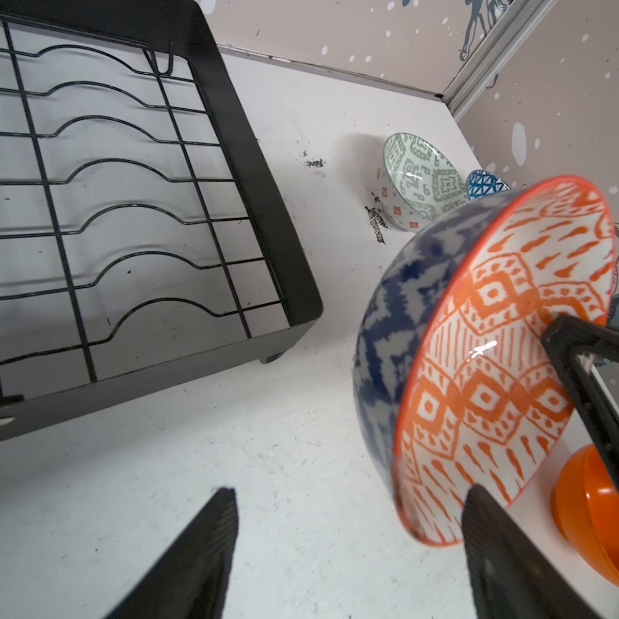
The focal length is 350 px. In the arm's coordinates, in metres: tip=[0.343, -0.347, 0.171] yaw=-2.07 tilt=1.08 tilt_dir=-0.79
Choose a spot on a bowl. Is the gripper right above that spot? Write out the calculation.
Bowl: at (462, 403)
Spot straight below the gripper: (220, 517)
Offset right in the image ≈ 0.074 m
Offset up in the image ≈ 0.040 m
Image right, in the arm's axes = (cos(yaw), sin(yaw)) = (cos(-2.07), sin(-2.07)) = (-0.479, -0.878)
Image up, in the arm's axes = (-sin(yaw), cos(yaw)) = (0.878, -0.479)
Move = offset right × image right + offset up × image up = 0.074 × (-0.479, -0.878) + 0.040 × (0.878, -0.479) = (0.000, -0.084) m
New position = tip + move = (0.343, -0.347) + (0.000, -0.084) = (0.343, -0.431) m
Distance to move = √(0.000² + (-0.084)²) = 0.084 m
Lined up (within 0.02 m)? 0.084 ≥ 0.02, so no
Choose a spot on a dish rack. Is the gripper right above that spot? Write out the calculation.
Dish rack: at (80, 259)
Spot straight below the gripper: (220, 517)
Offset right in the image ≈ -0.114 m
Offset up in the image ≈ 0.135 m
Image right, in the arm's axes = (cos(yaw), sin(yaw)) = (cos(-2.07), sin(-2.07)) = (-0.479, -0.878)
Image up, in the arm's axes = (-sin(yaw), cos(yaw)) = (0.878, -0.479)
Move = offset right × image right + offset up × image up = -0.114 × (-0.479, -0.878) + 0.135 × (0.878, -0.479) = (0.173, 0.035) m
New position = tip + move = (0.343, -0.347) + (0.173, 0.035) = (0.516, -0.312) m
Distance to move = √(0.173² + 0.035²) = 0.177 m
Lined up (within 0.02 m)? 0.177 ≥ 0.02, so no
